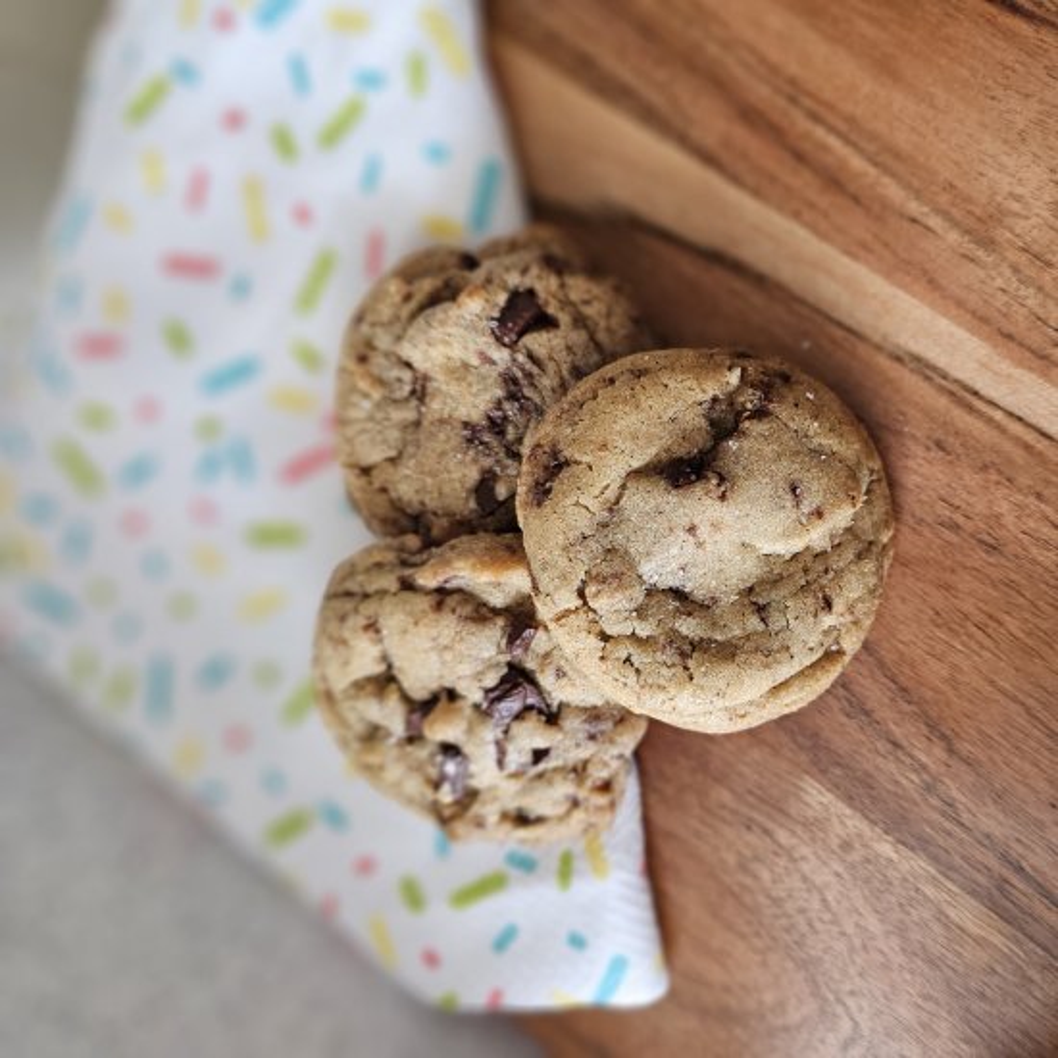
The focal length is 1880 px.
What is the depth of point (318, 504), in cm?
45.4
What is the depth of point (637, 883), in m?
0.415
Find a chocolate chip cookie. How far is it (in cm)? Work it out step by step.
Pixel: (706, 535)
Edges: (603, 370), (806, 701)
Size in the image = sqrt((806 - 603)**2 + (701 - 370)**2) = 388 px
Actual size ~ 7.4 cm
Distance = focal length * actual size / size in the image = 1880 * 7.4 / 388 = 35.9 cm
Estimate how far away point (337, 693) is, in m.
0.393
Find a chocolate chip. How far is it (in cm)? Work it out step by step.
Pixel: (516, 699)
Edges: (483, 701), (556, 710)
Size in the image = sqrt((556 - 483)**2 + (710 - 701)**2) = 74 px
Actual size ~ 1.5 cm
Distance = focal length * actual size / size in the image = 1880 * 1.5 / 74 = 38.1 cm
